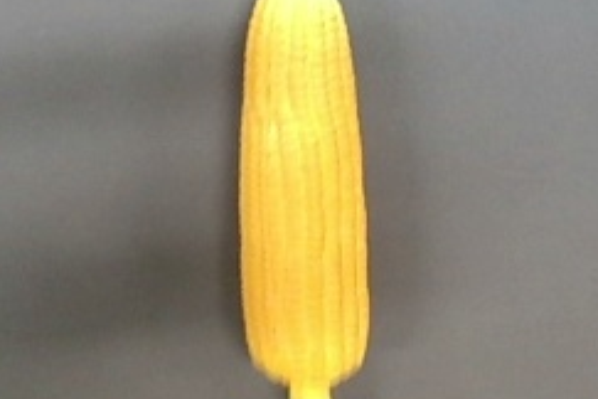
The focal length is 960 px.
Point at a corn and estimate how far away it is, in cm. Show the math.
Position in the image: (303, 213)
Edge pixels: (241, 185), (364, 181)
Size in the image = √((364 − 241)² + (185 − 181)²) = 123 px
Physical size ≈ 4.7 cm
Distance from the camera = focal length × physical size ÷ size in the image = 960 × 4.7 ÷ 123 = 36.7 cm
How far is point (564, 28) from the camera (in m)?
0.384
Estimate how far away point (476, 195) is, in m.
0.396
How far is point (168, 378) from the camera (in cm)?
41.1
